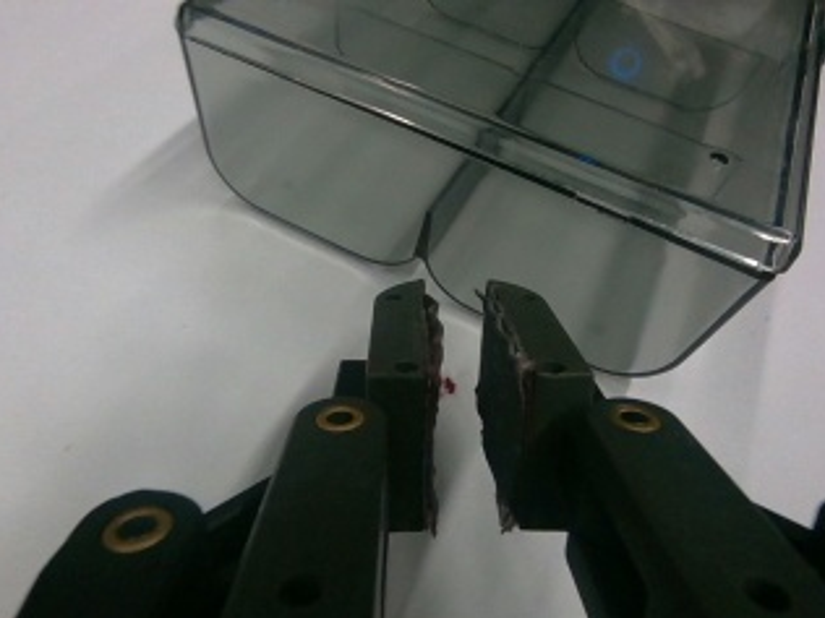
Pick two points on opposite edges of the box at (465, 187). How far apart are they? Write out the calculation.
Real size ≈ 12.4 cm
Endpoints: (233, 187), (805, 187)
Size in pixels = 805 − 233 = 572 px
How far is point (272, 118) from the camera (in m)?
0.120
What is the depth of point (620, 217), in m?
0.099
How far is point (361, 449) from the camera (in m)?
0.065
